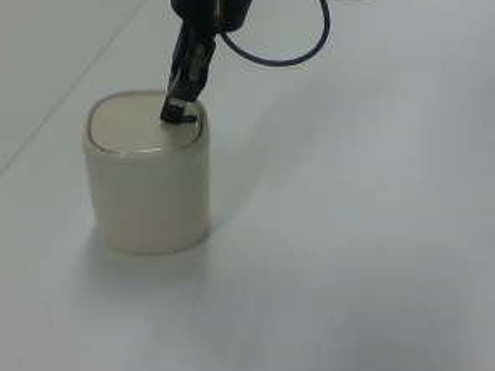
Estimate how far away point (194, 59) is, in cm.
95.9
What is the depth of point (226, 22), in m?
0.947
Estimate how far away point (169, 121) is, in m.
1.041
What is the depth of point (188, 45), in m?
0.963
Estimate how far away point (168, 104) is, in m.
1.035
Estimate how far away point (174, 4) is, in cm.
95.8
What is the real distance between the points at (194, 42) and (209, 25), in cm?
2.2
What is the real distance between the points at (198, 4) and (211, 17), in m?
0.017
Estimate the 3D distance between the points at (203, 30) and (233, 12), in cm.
3.3
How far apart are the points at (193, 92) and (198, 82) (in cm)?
2.2
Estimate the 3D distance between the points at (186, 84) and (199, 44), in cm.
4.0
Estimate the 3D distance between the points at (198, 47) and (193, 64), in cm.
1.7
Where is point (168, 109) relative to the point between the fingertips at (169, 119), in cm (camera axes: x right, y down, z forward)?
-0.2, -0.9, -2.1
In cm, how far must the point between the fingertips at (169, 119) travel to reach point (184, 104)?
2.9
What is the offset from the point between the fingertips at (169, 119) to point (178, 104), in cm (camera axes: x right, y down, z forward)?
0.9, -1.4, -2.5
